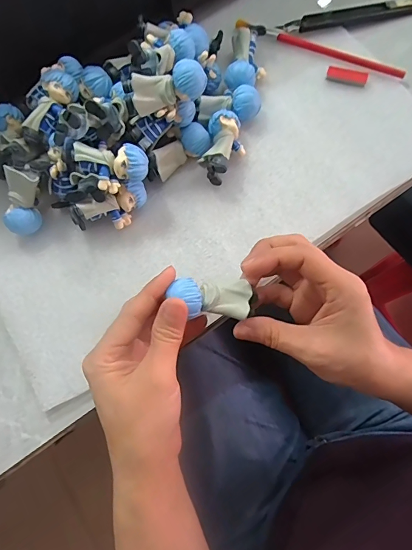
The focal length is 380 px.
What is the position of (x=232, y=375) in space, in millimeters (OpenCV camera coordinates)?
(32, 121, 462)

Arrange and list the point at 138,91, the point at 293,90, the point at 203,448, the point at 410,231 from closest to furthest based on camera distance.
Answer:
the point at 138,91, the point at 293,90, the point at 203,448, the point at 410,231

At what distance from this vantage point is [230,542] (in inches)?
15.01

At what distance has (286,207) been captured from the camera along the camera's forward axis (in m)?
0.33

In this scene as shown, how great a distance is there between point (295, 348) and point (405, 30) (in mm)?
349

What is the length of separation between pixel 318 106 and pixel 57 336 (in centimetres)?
30.5

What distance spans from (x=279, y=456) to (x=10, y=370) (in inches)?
11.66

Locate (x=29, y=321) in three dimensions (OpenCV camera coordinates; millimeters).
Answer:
(-143, 38, 310)

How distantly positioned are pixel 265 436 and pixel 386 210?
0.34 meters

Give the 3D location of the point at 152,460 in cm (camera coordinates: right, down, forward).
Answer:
(-3.1, 10.7, 22.1)

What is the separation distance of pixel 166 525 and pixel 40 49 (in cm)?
43.6

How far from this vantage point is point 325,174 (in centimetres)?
33.1

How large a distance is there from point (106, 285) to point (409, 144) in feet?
0.94

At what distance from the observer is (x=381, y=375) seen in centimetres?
24.8

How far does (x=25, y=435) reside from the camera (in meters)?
0.29

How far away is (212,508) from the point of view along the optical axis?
0.40 meters

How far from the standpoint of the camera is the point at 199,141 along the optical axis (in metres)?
0.33

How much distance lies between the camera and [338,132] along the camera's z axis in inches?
13.41

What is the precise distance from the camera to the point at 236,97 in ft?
1.10

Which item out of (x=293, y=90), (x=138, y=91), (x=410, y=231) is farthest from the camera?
(x=410, y=231)

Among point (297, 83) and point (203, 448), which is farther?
point (203, 448)

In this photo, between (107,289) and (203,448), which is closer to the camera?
(107,289)

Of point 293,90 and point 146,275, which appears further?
point 293,90
